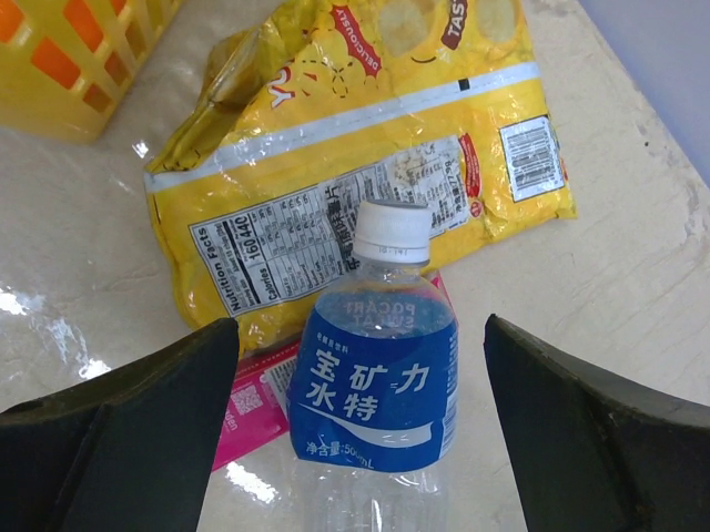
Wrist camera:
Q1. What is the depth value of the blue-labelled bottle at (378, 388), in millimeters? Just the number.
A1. 168

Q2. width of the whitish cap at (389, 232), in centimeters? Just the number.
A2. 3.0

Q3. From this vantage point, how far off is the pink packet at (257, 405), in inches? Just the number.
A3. 8.1

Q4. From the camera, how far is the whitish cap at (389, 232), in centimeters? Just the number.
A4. 16.8

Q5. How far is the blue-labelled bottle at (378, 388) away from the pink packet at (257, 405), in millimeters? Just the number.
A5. 70

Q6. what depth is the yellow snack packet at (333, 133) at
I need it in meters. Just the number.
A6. 0.203

